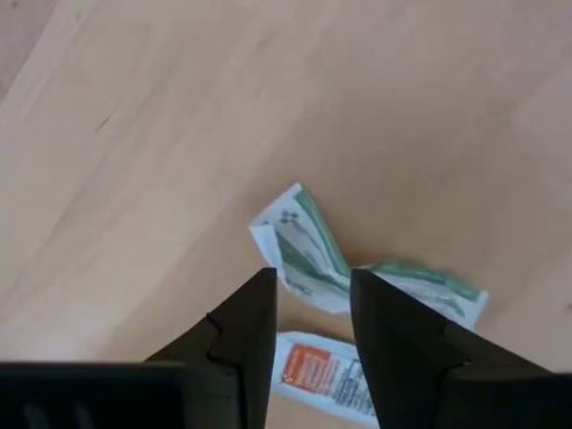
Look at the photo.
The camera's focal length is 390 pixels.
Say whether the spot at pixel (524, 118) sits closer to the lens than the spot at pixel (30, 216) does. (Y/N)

Y

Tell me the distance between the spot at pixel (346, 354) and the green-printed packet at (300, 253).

around 43 millimeters

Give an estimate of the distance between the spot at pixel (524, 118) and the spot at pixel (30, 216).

around 182 millimeters

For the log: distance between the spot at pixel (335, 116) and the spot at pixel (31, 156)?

around 118 millimeters

